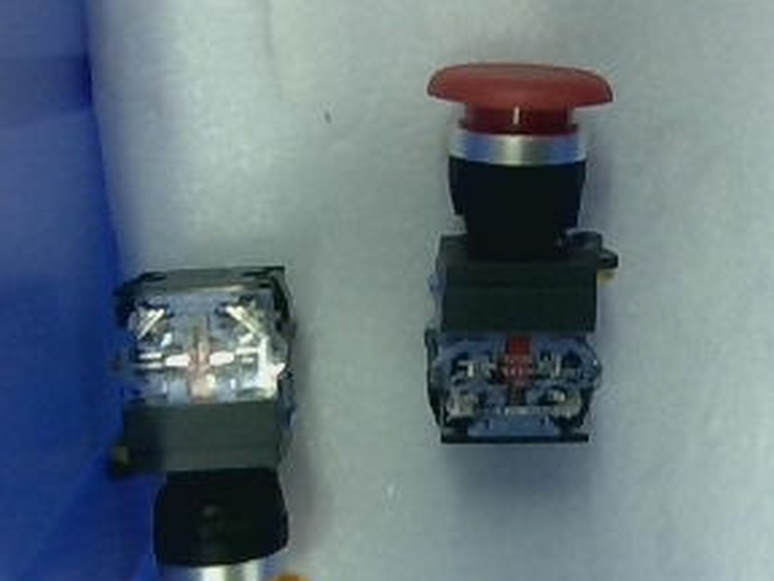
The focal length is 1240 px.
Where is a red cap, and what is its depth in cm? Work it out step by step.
Location: (506, 95)
Edges: (439, 98), (611, 98)
Apparent size = 611 - 439 = 172 px
True size ≈ 3.6 cm
Distance = focal length * true size / apparent size = 1240 * 3.6 / 172 = 26.0 cm
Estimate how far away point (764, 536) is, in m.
0.300
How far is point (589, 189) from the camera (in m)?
0.279
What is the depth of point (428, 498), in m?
0.289
